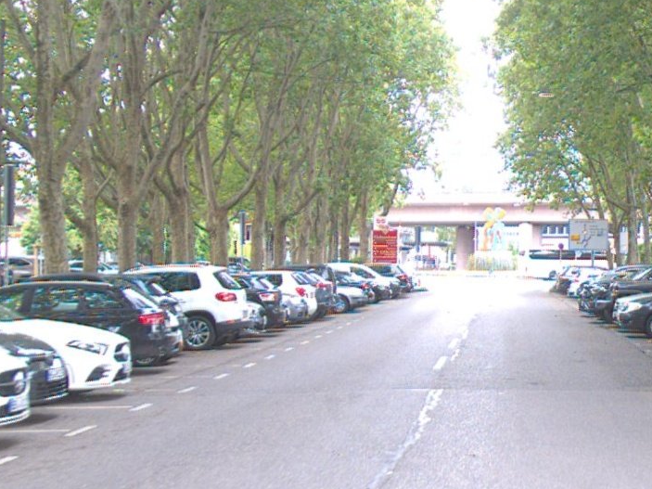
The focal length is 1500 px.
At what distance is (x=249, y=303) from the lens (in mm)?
31350

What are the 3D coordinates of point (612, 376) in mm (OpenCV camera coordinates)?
(4184, 1851, 21670)

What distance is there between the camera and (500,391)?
62.0 feet

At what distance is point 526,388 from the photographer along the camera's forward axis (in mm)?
19397

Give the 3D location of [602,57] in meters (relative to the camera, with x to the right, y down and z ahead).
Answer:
(7.86, -5.13, 42.36)

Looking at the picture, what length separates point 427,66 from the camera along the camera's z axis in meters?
77.2

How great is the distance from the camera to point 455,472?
11.2 m

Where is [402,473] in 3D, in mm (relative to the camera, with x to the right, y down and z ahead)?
(569, 1626, 11180)

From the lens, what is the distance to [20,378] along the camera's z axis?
14.0m

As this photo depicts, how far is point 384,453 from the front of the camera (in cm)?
1266

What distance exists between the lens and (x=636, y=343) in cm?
3115

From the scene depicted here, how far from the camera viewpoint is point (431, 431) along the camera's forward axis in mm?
14200
